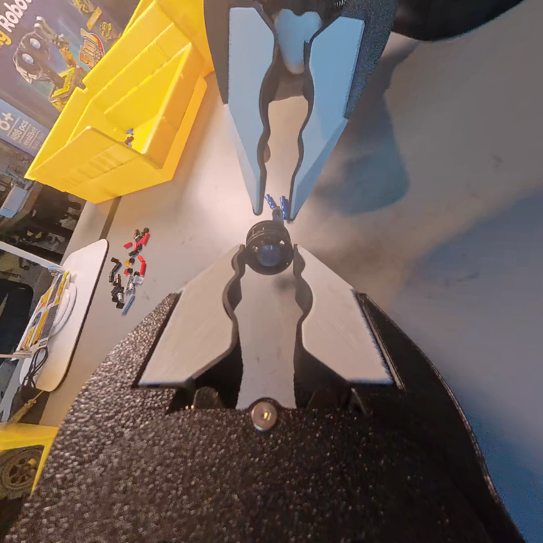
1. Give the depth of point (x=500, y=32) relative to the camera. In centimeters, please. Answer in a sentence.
Point (x=500, y=32) sits about 15.1 centimeters away.
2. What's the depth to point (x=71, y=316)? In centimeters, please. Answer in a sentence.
It's 34.1 centimeters away.
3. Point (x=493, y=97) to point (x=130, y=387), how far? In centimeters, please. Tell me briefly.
Roughly 23.6 centimeters.
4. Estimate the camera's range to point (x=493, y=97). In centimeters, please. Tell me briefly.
14.0 centimeters, roughly.
